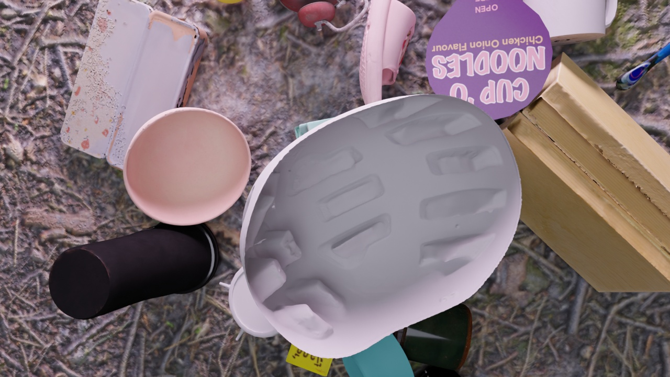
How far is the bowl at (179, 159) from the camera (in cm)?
60.7
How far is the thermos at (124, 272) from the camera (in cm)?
57.5
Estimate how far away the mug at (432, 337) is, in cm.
61.4
